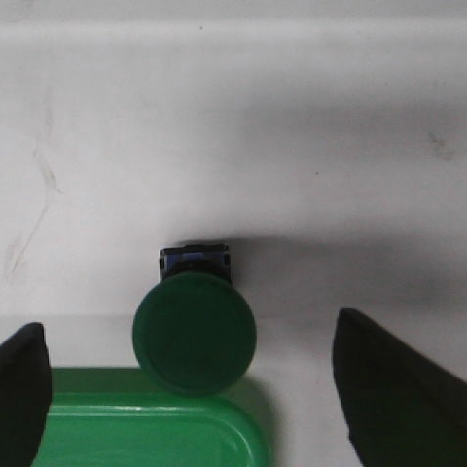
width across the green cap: 3.8 cm
